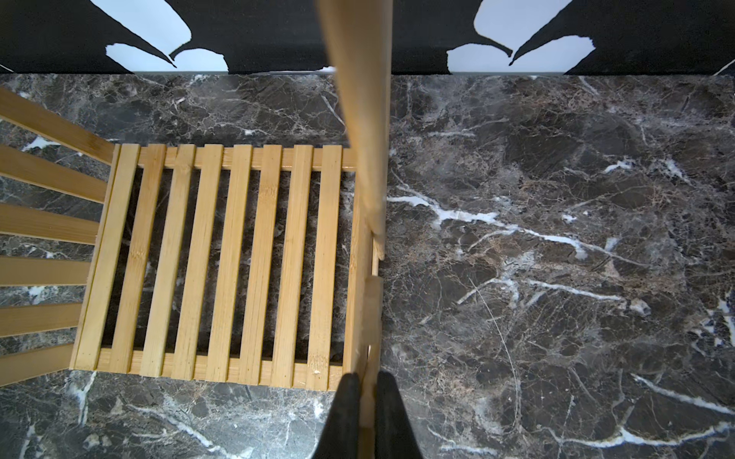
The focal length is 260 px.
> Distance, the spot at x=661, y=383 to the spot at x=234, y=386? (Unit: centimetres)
38.3cm
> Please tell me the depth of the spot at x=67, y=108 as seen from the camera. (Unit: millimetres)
309mm
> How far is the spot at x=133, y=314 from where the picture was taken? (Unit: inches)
9.6in
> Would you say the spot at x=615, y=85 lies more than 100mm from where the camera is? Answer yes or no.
Yes
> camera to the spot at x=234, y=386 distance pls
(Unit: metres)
0.246m
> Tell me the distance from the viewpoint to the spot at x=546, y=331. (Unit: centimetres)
23.4cm
